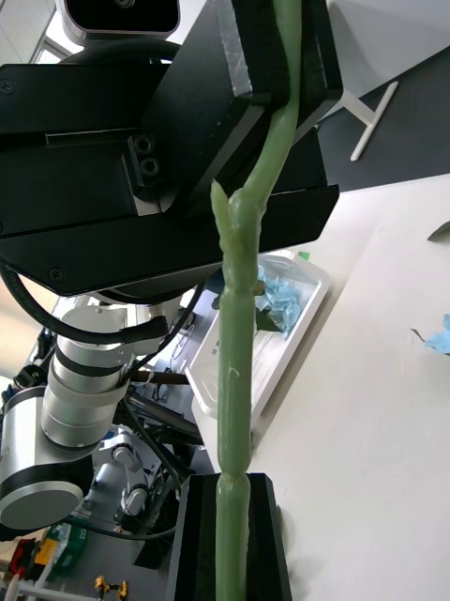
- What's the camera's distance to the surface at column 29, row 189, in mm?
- 100 millimeters
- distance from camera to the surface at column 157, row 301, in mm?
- 181 millimeters
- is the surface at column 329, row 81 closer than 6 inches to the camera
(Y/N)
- Y
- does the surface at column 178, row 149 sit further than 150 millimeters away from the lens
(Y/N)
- N
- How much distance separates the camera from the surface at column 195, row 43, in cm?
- 7.6 centimeters
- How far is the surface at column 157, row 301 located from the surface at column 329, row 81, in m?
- 0.131 meters
